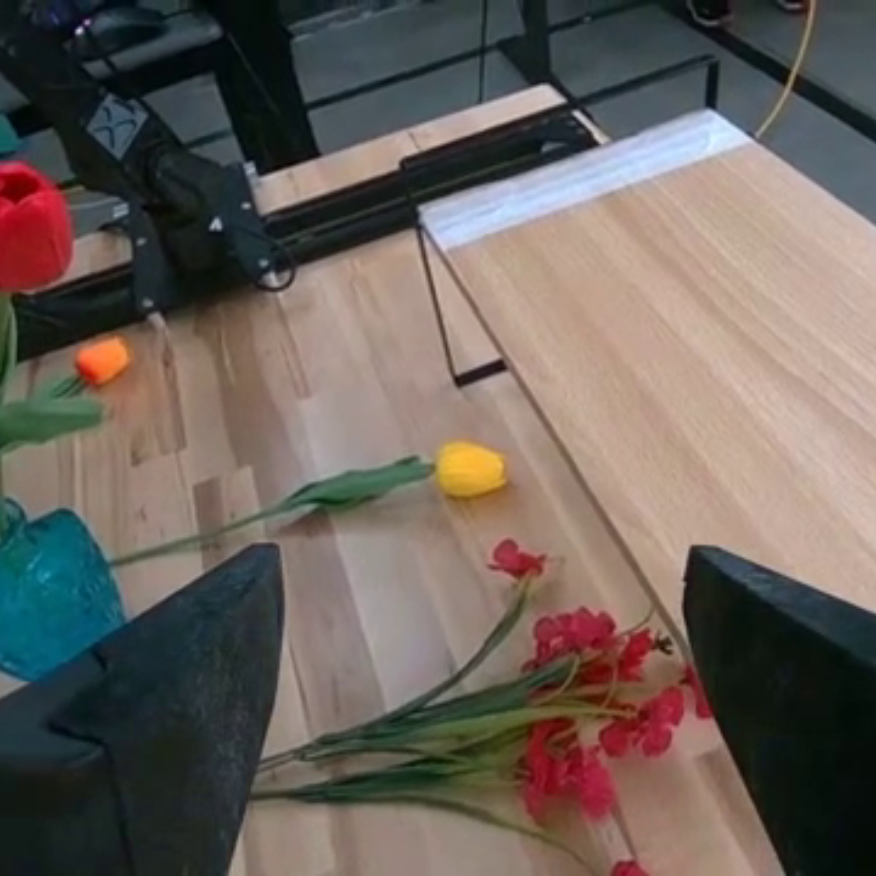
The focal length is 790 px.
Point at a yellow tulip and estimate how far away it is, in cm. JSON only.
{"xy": [468, 465], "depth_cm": 49.5}
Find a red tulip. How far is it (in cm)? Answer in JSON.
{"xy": [3, 217], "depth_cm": 20.0}
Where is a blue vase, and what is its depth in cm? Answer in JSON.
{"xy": [42, 607], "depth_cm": 40.9}
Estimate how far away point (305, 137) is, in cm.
119.5
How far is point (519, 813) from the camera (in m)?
0.377
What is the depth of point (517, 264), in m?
0.426
